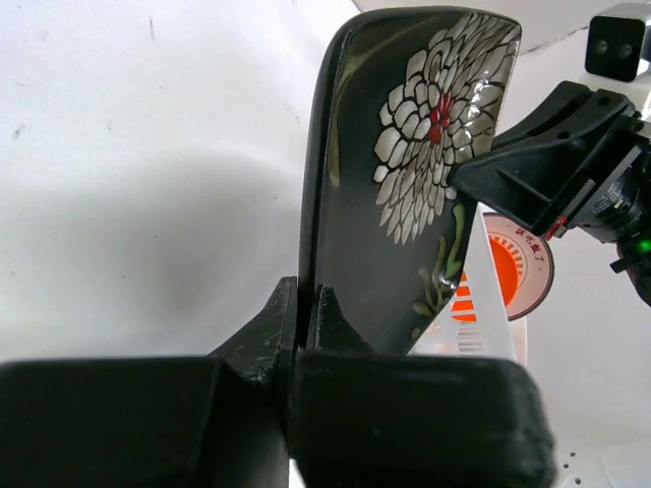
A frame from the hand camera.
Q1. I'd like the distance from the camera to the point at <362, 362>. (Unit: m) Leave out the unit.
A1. 0.034

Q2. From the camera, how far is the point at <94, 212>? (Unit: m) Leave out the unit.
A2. 0.215

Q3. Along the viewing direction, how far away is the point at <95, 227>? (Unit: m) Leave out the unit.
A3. 0.215

